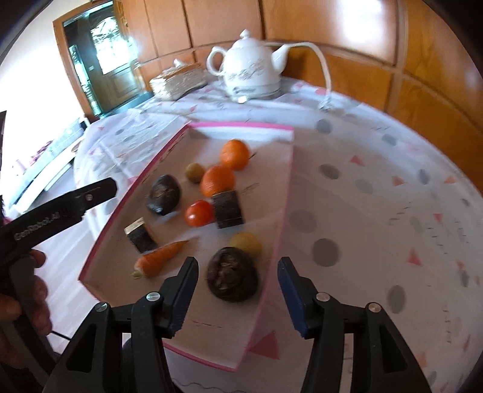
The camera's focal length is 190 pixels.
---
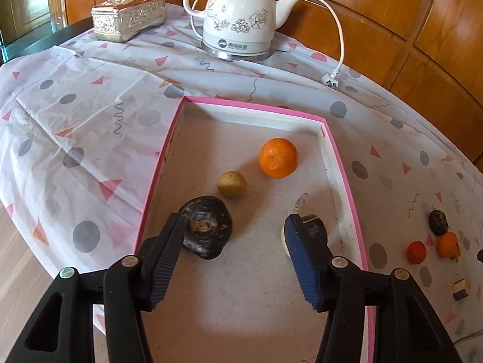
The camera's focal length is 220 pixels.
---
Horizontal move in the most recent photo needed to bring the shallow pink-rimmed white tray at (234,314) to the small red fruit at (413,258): right.
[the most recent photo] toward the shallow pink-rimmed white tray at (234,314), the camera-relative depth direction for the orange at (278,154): closer
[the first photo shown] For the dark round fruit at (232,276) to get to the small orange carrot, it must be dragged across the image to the left.
